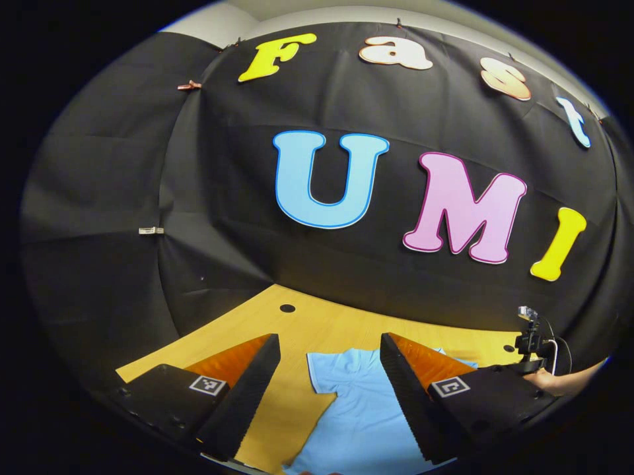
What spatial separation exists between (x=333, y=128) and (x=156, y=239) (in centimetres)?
70.8

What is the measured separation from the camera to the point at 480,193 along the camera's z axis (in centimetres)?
43.2

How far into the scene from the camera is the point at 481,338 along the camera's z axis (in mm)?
511

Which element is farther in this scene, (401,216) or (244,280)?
(244,280)

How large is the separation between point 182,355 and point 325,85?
0.922m

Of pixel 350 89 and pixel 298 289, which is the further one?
pixel 298 289

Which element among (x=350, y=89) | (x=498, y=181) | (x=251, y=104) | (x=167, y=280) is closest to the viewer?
(x=498, y=181)

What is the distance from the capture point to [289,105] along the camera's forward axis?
1.702 ft

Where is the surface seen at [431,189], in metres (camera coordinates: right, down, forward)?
(0.297, -0.147, 0.481)

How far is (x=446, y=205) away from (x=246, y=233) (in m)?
0.632

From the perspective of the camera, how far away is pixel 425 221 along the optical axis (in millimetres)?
508

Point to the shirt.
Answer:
[353,409]

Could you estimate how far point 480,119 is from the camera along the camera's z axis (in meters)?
0.370

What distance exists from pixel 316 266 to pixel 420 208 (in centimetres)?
38.1

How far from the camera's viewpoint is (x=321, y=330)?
0.591 m

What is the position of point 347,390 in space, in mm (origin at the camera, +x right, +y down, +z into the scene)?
(58, 378, 343)

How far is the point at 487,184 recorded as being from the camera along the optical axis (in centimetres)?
41.7

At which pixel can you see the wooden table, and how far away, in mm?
(307, 323), 617 mm

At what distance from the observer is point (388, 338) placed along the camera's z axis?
12.7 cm
